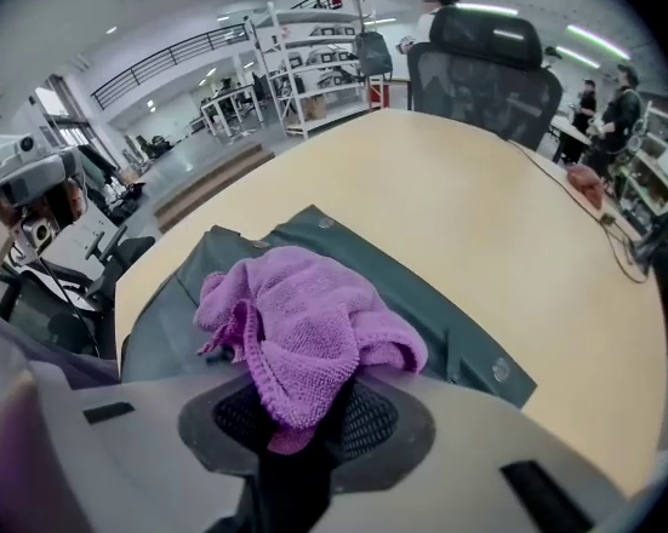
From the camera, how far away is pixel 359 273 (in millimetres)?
176

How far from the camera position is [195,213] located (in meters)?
0.316

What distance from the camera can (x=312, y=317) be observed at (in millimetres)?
88

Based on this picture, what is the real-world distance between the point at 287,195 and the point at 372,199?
13.9 cm

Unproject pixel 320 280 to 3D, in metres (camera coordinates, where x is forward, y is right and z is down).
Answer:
(0.107, -0.008, 0.008)

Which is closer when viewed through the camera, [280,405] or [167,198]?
[280,405]

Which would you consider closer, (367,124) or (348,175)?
(348,175)

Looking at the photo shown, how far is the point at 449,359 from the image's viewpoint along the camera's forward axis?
12.1 cm

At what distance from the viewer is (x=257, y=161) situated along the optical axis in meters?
2.145

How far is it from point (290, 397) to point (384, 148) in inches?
17.25

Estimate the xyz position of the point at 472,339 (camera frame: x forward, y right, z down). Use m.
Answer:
(0.128, 0.115, 0.059)

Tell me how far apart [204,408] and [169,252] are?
346 mm

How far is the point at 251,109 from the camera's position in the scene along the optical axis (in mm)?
3446

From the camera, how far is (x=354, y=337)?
0.085 m

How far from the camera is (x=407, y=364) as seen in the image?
3.64 inches

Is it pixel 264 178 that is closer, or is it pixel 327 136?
pixel 264 178

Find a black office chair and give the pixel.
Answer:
[492,79]

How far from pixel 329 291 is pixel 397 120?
0.621m
